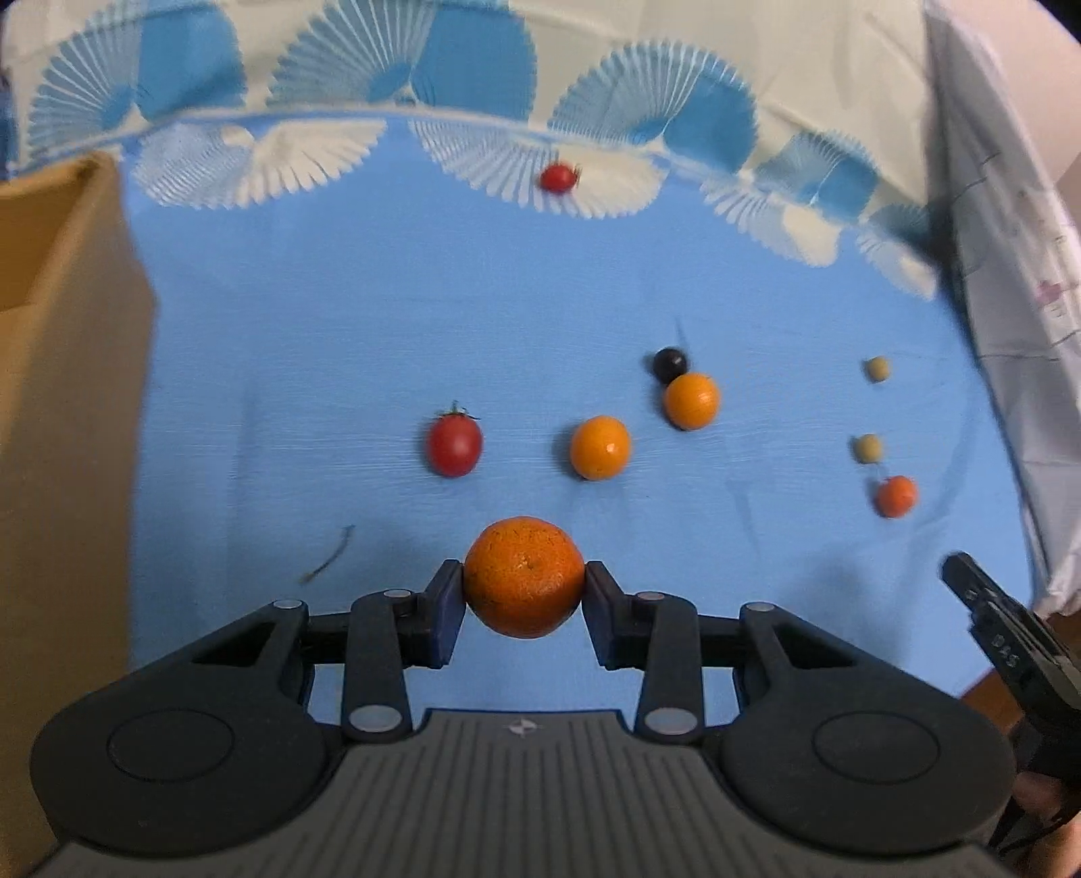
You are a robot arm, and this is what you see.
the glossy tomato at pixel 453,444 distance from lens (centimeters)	26.4
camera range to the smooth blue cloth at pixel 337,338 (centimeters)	29.8
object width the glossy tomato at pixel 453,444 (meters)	0.033
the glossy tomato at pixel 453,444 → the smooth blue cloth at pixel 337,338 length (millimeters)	112
